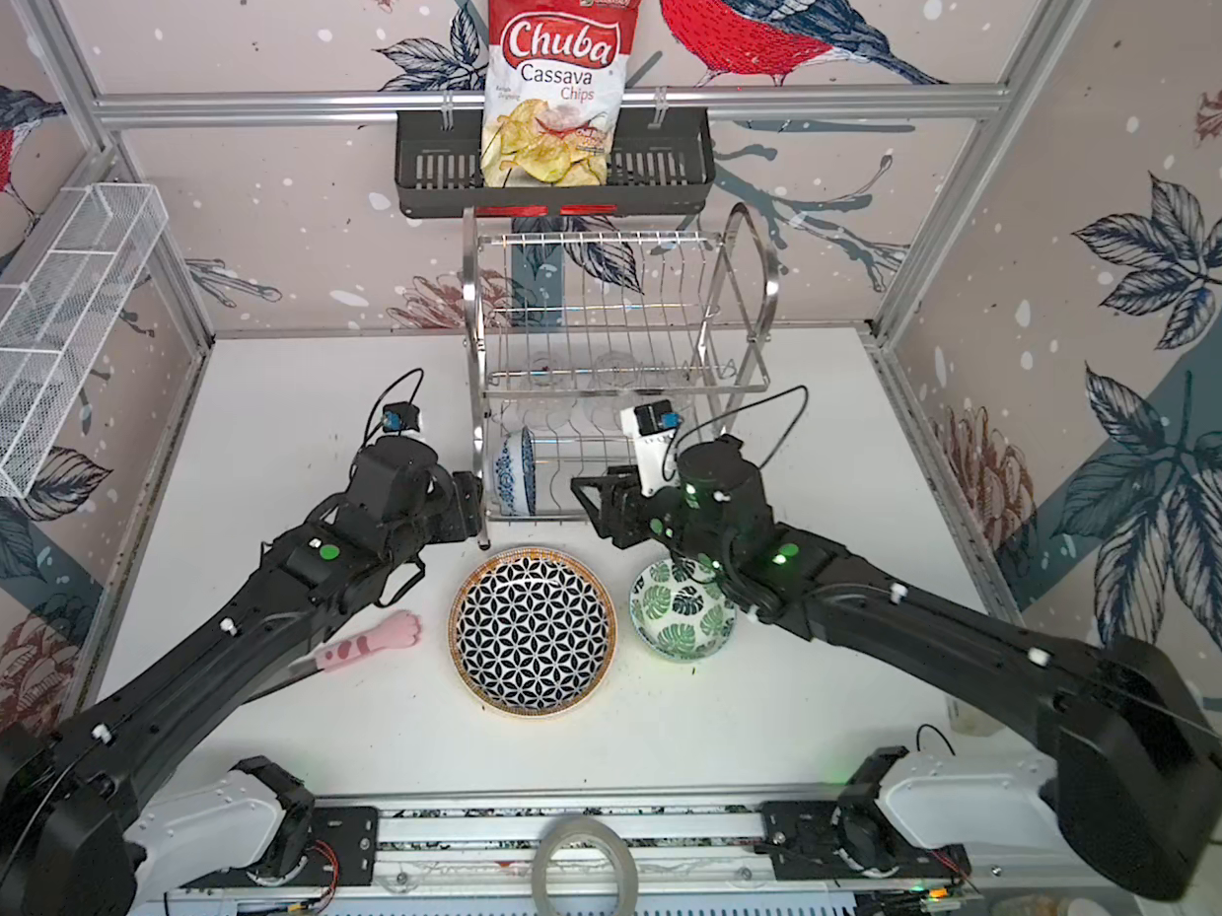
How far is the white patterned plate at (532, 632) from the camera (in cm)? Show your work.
Real span ~ 19.9 cm
Edges: (473, 572), (592, 691)
Apparent span = sqrt((592 - 473)**2 + (691 - 572)**2) = 168 px
Focal length ~ 720 px
Distance = focal length * real span / apparent span = 720 * 19.9 / 168 = 85.3 cm
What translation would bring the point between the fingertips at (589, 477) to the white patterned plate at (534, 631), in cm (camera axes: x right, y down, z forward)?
-6.1, 19.5, 5.8
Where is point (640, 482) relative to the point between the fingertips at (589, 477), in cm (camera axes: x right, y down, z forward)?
4.0, -0.7, -10.1
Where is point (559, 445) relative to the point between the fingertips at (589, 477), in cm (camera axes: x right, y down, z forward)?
-1.9, -2.2, 20.1
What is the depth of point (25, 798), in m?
0.440
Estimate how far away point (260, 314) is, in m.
1.254
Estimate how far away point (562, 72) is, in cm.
85.4
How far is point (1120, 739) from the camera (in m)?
0.412
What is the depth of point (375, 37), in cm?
91.2
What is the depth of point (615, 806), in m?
0.776
